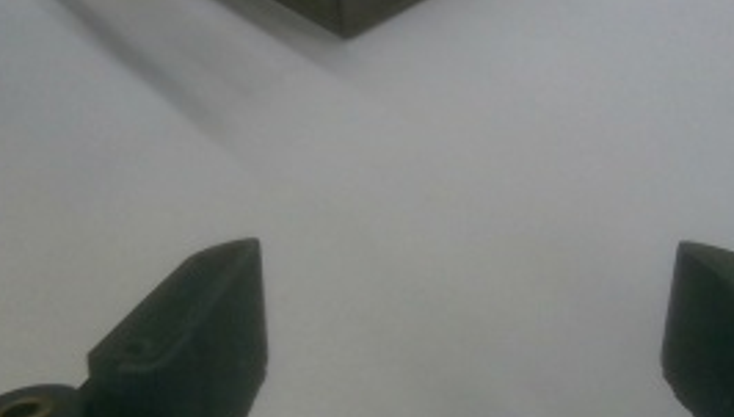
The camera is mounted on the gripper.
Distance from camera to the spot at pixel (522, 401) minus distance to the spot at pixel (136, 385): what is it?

From the camera, the spot at pixel (522, 401) is more distant than the spot at pixel (136, 385) by 117 mm.

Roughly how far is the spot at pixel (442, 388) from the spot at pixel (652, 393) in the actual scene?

Taking depth into account, the spot at pixel (442, 388) and the spot at pixel (652, 393) are 66 mm apart.

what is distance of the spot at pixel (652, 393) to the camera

From the viewpoint of this photo, the spot at pixel (652, 393) is 180 mm away.

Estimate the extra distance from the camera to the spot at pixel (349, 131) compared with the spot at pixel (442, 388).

The extra depth of the spot at pixel (349, 131) over the spot at pixel (442, 388) is 88 mm.

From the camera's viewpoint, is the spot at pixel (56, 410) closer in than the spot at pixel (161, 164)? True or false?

true

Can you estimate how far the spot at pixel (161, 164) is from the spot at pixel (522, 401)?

A string stretched from the spot at pixel (522, 401) to the spot at pixel (161, 164) would measure 184 mm.

